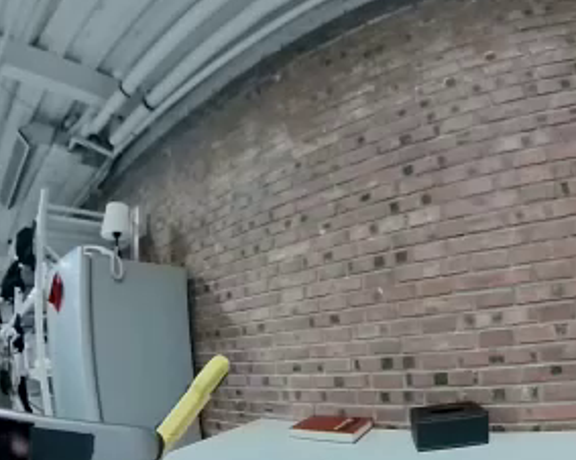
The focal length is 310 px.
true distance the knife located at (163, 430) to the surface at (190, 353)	134 centimetres.
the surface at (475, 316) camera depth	77 centimetres.
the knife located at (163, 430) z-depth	17 centimetres.
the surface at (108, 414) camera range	97 centimetres.
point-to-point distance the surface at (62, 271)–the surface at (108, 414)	64 centimetres.
